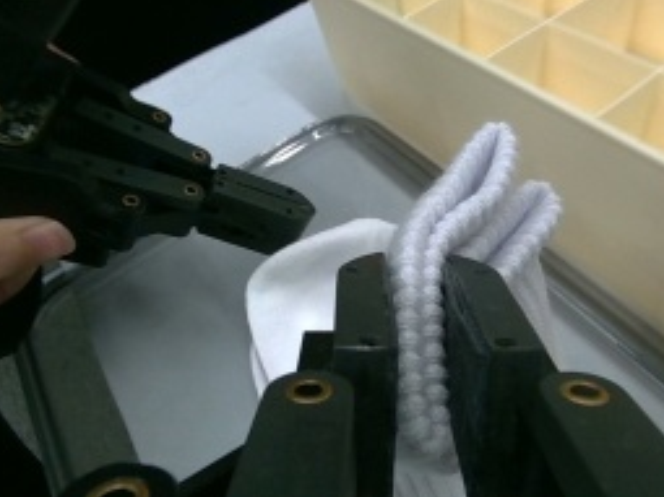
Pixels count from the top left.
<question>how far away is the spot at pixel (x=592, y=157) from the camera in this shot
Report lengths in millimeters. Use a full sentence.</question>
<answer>Measured from the camera, the spot at pixel (x=592, y=157) is 169 mm away.</answer>
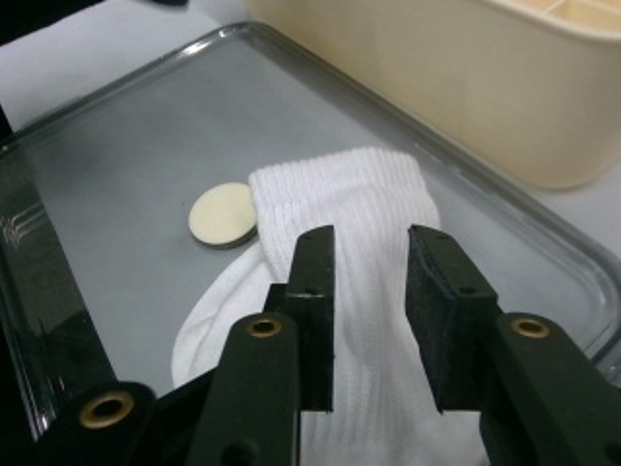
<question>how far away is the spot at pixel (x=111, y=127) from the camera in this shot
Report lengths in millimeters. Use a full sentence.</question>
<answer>Measured from the camera, the spot at pixel (x=111, y=127) is 262 mm away.</answer>
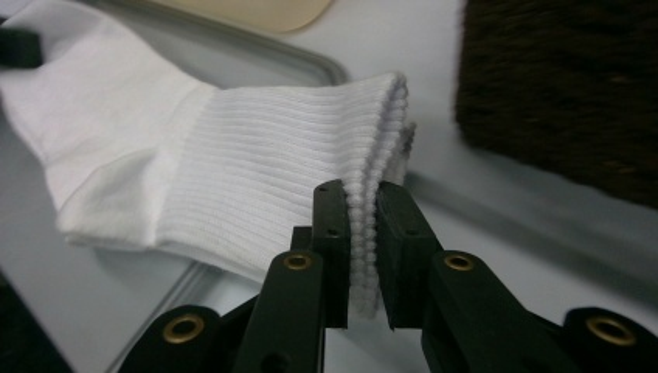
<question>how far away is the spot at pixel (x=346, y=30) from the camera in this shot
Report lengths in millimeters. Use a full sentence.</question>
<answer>Measured from the camera, the spot at pixel (x=346, y=30) is 184 mm away.</answer>
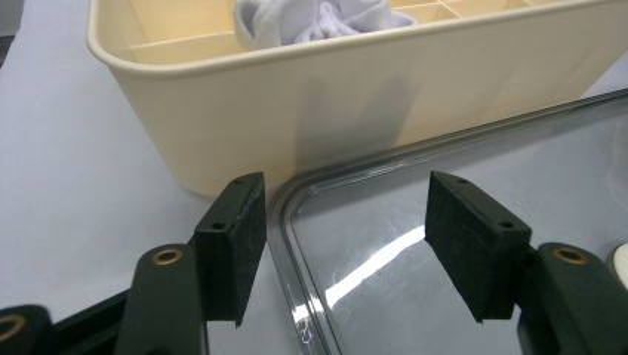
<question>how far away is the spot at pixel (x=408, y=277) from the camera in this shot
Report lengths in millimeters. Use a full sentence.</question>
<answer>Measured from the camera, the spot at pixel (x=408, y=277) is 137 mm away.</answer>
